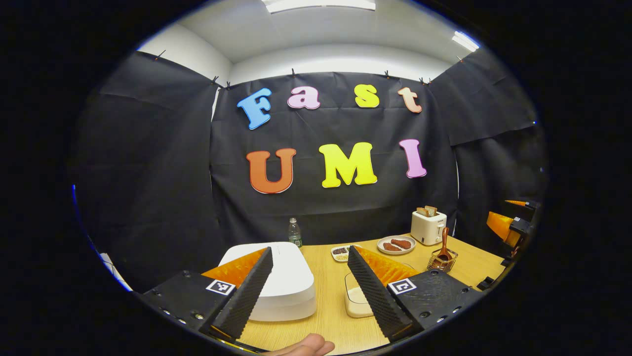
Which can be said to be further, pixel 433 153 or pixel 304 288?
pixel 433 153

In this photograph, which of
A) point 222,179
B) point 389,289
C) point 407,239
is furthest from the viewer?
point 222,179

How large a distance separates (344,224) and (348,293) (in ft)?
1.891

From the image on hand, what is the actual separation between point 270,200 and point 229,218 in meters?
0.328

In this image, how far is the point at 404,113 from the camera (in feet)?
3.086

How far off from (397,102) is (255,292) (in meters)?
1.344

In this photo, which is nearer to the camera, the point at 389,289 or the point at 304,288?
the point at 389,289

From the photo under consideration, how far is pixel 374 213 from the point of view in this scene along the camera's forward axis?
0.923 meters

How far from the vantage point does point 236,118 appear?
946 mm

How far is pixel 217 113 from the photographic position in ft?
2.966

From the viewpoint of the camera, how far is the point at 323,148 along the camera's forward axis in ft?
3.189

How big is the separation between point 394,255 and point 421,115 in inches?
43.88

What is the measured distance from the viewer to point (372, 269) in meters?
0.098

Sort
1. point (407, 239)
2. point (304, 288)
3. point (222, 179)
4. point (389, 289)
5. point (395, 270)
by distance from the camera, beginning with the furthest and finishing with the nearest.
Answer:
point (222, 179) > point (407, 239) > point (304, 288) > point (395, 270) > point (389, 289)

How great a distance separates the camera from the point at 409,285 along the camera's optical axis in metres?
0.060

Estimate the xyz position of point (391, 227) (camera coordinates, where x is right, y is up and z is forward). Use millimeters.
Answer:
(497, -354, 914)

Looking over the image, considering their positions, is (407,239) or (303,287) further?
(407,239)

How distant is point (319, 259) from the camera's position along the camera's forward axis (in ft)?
2.126

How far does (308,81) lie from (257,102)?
42.0 cm

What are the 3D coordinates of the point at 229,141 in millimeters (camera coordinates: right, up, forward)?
(-581, 297, 922)

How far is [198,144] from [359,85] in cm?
123.0

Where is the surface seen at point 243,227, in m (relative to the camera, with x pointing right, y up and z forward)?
(-0.480, -0.352, 0.926)

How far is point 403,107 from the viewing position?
94.4 centimetres
